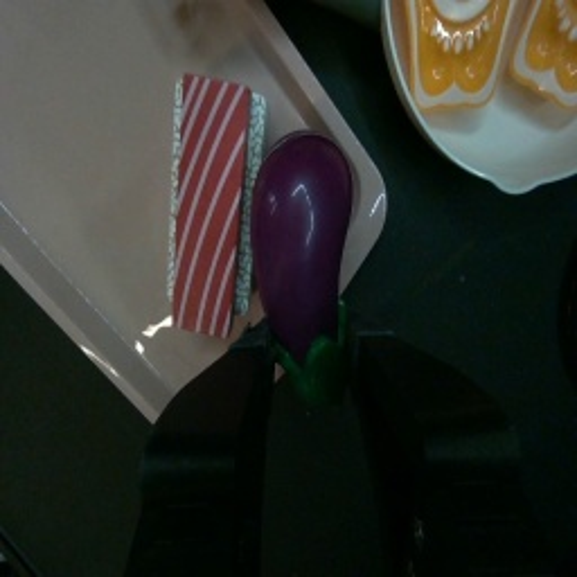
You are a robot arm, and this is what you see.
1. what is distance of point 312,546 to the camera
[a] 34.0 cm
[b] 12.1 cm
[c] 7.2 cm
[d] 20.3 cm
[d] 20.3 cm
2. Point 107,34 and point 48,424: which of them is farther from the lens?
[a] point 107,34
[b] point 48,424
[b] point 48,424
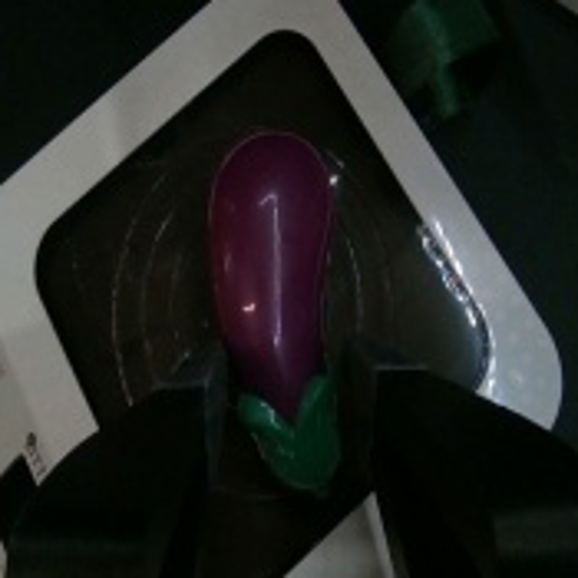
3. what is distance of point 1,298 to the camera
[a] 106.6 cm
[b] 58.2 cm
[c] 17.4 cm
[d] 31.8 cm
[c] 17.4 cm
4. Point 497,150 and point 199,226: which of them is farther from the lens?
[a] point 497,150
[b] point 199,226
[a] point 497,150
